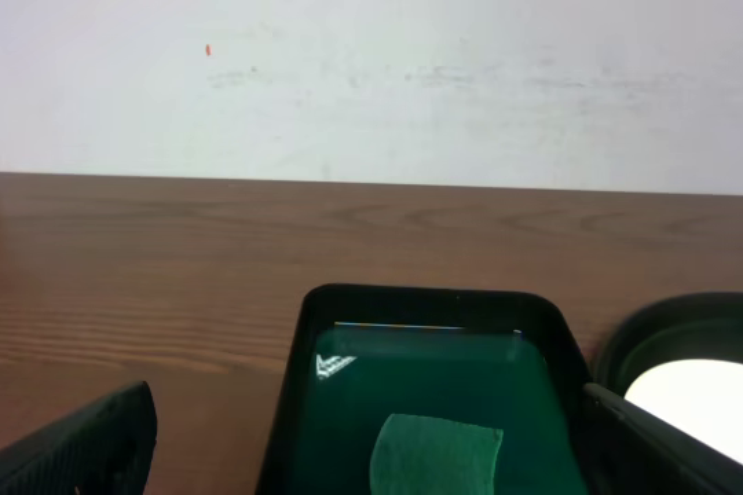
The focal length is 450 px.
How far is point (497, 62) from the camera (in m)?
0.52
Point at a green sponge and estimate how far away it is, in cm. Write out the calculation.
Pixel: (435, 454)
Endpoints: (373, 454), (497, 454)
Apparent size = 497 - 373 = 124 px
True size ≈ 6.6 cm
Depth = focal length · true size / apparent size = 450 · 6.6 / 124 = 24.0 cm
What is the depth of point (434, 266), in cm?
44.0
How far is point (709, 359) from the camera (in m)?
0.33
